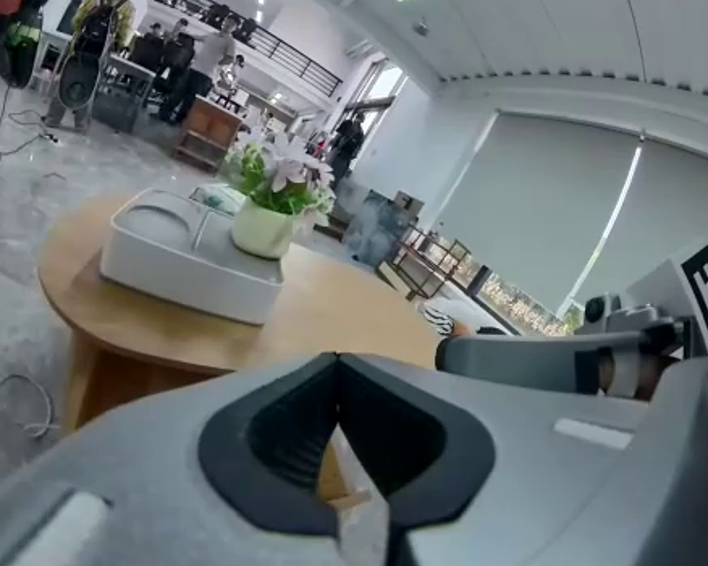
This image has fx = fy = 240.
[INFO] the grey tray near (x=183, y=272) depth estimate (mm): 277
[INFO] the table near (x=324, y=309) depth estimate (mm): 544
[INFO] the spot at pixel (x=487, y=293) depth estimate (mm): 2448
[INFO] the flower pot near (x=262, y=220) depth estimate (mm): 354
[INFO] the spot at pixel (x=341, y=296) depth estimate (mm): 659
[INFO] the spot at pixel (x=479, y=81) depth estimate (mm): 2361
